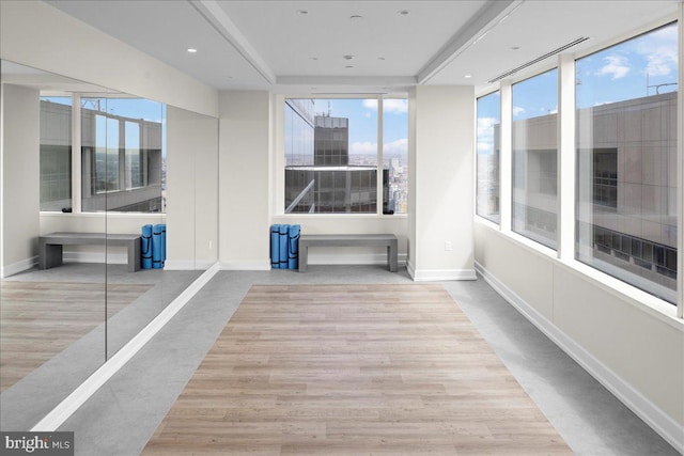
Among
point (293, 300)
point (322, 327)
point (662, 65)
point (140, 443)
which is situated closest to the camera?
point (140, 443)

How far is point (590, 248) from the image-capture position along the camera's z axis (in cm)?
465

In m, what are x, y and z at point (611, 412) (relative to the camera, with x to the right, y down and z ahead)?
(1.64, 1.12, 3.46)

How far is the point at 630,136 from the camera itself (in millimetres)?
4000

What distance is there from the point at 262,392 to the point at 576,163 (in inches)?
127

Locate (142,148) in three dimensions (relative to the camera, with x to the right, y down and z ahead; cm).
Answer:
(-169, -67, 484)

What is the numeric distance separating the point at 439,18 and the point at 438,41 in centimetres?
79

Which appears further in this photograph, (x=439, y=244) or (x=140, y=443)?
(x=439, y=244)

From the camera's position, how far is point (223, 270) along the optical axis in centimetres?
779

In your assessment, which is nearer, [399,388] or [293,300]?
[399,388]

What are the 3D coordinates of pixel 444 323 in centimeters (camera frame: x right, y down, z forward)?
(97, 90, 541)

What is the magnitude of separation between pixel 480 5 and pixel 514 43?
0.76 m

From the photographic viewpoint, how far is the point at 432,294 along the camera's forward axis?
6555mm

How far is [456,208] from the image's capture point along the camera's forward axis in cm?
722

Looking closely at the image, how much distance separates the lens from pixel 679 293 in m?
3.26

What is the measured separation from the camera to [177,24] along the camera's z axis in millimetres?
3932

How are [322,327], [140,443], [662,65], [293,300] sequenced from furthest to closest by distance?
[293,300], [322,327], [662,65], [140,443]

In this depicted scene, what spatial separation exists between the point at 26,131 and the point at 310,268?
529cm

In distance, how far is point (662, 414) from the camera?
127 inches

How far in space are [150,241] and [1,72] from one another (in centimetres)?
241

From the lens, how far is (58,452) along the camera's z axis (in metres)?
2.97

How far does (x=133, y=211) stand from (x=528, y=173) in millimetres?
4033

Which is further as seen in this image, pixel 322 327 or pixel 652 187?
pixel 322 327
